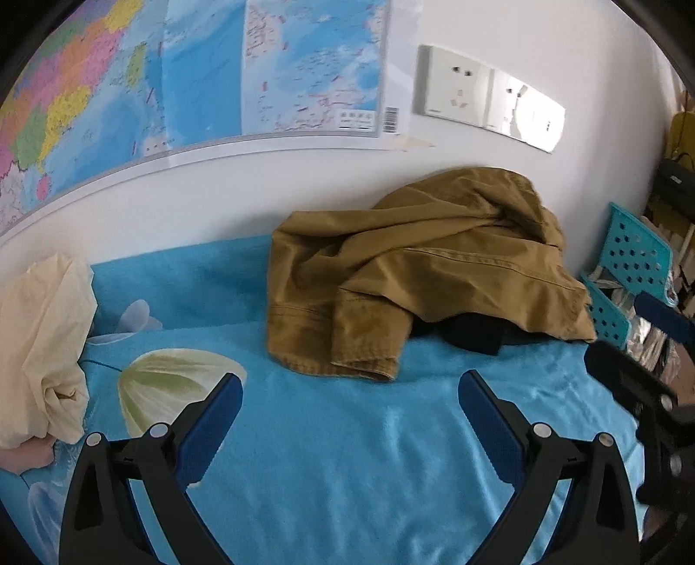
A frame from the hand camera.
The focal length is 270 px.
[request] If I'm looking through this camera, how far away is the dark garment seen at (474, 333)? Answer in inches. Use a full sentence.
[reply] The dark garment seen at (474, 333) has a depth from the camera of 9 inches.
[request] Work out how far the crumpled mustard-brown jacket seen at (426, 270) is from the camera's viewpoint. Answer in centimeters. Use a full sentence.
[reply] Along the camera's viewing axis, the crumpled mustard-brown jacket seen at (426, 270) is 22 centimeters out.
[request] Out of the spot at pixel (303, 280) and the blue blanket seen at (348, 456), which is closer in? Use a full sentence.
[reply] The nearer to the camera, of the spot at pixel (303, 280) and the blue blanket seen at (348, 456), is the blue blanket seen at (348, 456).
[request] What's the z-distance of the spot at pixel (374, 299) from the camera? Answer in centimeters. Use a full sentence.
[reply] In this image, the depth of the spot at pixel (374, 299) is roughly 22 centimeters.
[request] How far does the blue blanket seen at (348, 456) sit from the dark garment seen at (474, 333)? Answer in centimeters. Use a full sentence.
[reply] From the dark garment seen at (474, 333) to the blue blanket seen at (348, 456) it is 15 centimeters.
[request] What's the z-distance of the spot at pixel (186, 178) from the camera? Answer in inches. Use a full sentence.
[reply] From the viewpoint of this photo, the spot at pixel (186, 178) is 8 inches away.
